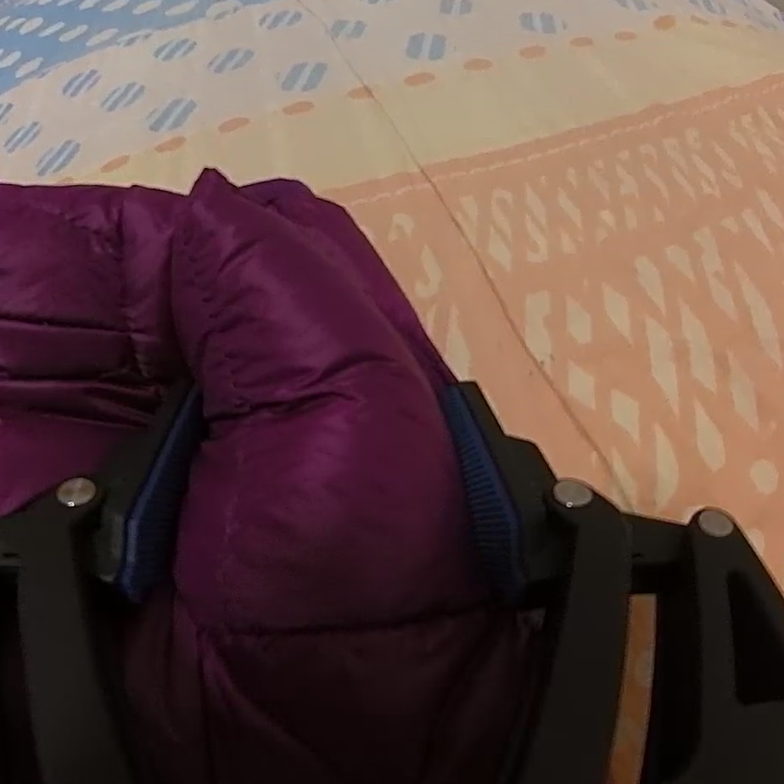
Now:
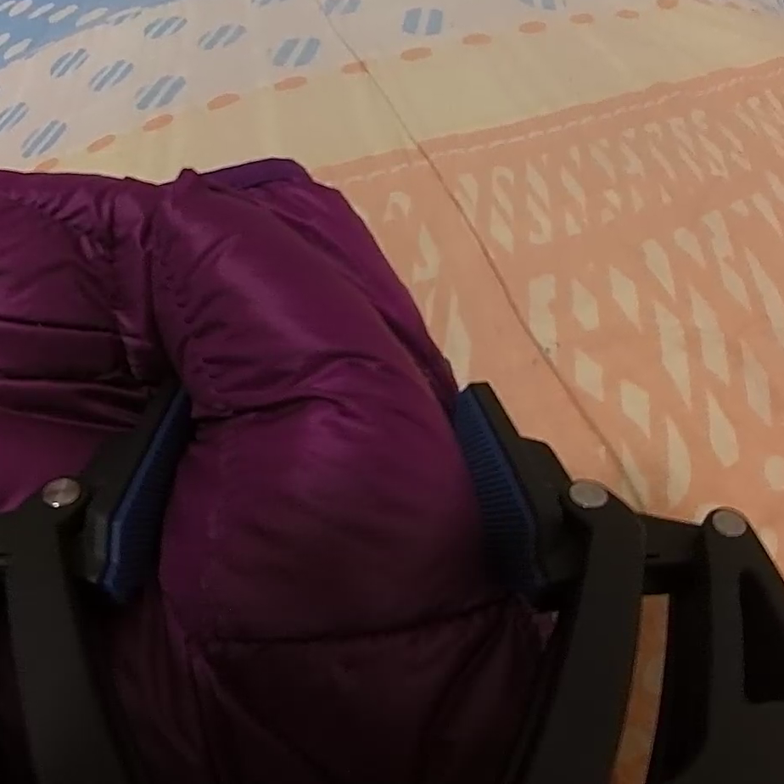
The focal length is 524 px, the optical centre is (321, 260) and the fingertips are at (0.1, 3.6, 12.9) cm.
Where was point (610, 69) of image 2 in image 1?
[607, 91]
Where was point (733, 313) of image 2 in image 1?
[721, 325]
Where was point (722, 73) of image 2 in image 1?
[717, 92]
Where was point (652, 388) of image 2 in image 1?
[641, 397]
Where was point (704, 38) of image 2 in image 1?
[700, 58]
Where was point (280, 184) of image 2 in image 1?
[292, 200]
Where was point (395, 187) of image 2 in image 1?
[399, 208]
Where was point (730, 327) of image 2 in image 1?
[718, 338]
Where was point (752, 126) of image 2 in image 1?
[744, 143]
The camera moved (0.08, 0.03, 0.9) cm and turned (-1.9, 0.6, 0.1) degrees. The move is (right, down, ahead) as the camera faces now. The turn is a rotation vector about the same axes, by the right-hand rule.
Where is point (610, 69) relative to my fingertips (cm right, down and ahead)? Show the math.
Match in image 1: (607, 91)
Lens distortion: too large to triangulate
Depth by eye ≈ 20.0 cm
Right of the camera ≈ 13.1 cm
Down from the camera ≈ -8.7 cm
From the fingertips = (right, down, depth) - fingertips = (13.1, -8.7, 20.0) - (0.1, 3.6, 12.9) = (13.0, -12.3, 7.1) cm
Would closing now pinch that exact spot? no
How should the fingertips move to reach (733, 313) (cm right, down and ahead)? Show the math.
Match in image 1: (721, 325)
Lens distortion: too large to triangulate
Depth by eye ≈ 11.5 cm
Right of the camera ≈ 11.8 cm
Down from the camera ≈ 1.5 cm
From the fingertips = (right, down, depth) - fingertips = (11.8, 1.5, 11.5) - (0.1, 3.6, 12.9) = (11.7, -2.1, -1.4) cm
Would closing now pinch that exact spot? no
